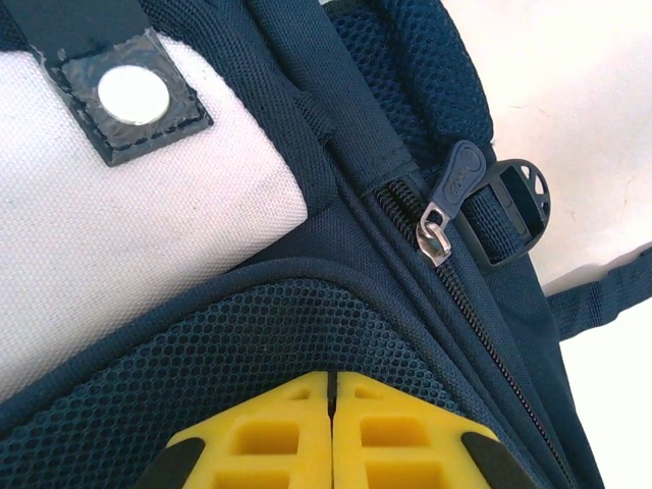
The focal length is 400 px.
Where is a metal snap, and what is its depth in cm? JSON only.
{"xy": [133, 94], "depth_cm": 8.4}
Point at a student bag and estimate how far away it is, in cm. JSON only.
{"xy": [307, 326], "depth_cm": 9.1}
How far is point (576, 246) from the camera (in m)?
0.216
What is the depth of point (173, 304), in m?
0.080
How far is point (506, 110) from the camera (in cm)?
20.9
